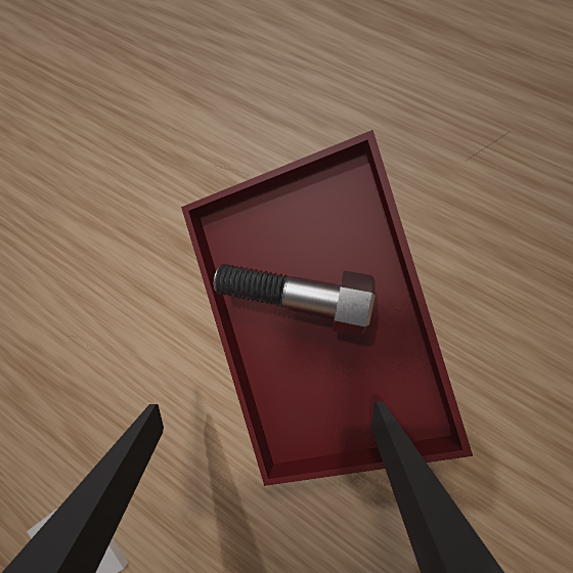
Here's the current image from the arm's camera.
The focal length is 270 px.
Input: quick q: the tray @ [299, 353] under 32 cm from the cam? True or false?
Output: True
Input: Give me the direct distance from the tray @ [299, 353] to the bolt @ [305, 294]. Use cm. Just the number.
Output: 3.9
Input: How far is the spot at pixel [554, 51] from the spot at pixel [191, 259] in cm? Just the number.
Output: 19.6
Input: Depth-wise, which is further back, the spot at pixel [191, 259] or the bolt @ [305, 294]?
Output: spot at pixel [191, 259]
